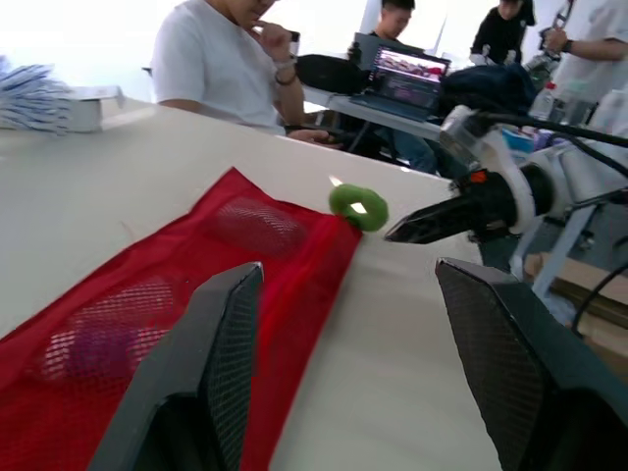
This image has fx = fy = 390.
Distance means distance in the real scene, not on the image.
<question>Kindly provide the distance between the spot at [146, 301] and the spot at [506, 275]. A rough figure will do.</question>
<answer>24 centimetres.</answer>
<question>Kindly provide the distance between the spot at [534, 308] and the spot at [64, 129]. A rough figure will do.</question>
<answer>64 centimetres.</answer>
<question>Kindly provide the distance between the spot at [434, 63] and the spot at [200, 447]. A rough figure will do.</question>
<answer>162 centimetres.</answer>
<question>which one is more distant the spot at [469, 284] or the spot at [64, 129]</question>
<answer>The spot at [64, 129].</answer>
<question>what is distance of the spot at [506, 275] to the camera
A rough figure will do.</question>
<answer>8 centimetres.</answer>
